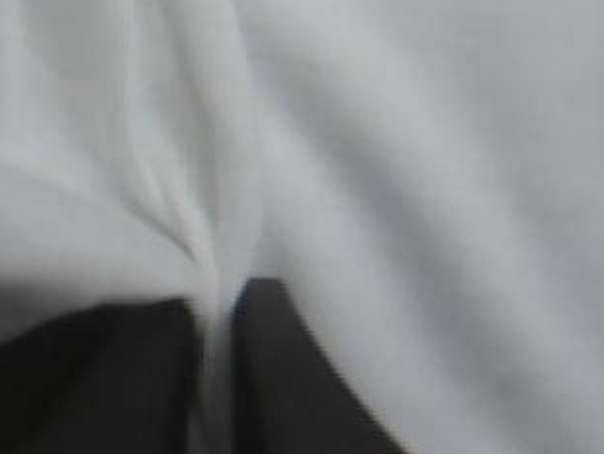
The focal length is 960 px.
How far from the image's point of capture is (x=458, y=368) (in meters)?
0.13

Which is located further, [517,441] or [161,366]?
[517,441]

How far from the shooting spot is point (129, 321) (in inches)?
4.10

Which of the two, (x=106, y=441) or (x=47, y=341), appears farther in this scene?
(x=47, y=341)

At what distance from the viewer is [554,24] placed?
126 mm

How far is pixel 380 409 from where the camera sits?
0.432 feet

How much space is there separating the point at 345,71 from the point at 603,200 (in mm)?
39

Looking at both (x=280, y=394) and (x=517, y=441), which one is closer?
(x=280, y=394)

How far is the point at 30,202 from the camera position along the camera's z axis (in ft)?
0.37

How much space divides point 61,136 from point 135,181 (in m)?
0.01

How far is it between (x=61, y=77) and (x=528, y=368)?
0.07 meters

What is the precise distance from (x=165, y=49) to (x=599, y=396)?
0.07 m

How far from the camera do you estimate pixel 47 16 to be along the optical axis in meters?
0.11

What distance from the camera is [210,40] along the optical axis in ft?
0.38

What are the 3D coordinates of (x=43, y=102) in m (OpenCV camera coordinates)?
(-0.031, -0.015, 0.114)

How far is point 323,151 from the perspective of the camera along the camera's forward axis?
4.81 inches

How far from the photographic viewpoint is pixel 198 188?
118mm

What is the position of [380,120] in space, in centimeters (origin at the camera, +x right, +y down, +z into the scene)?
(1.0, -1.3, 12.2)

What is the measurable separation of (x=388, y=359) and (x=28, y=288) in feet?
0.16

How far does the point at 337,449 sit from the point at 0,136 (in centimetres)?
5.6

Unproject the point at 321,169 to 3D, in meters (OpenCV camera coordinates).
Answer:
(0.002, -0.007, 0.123)
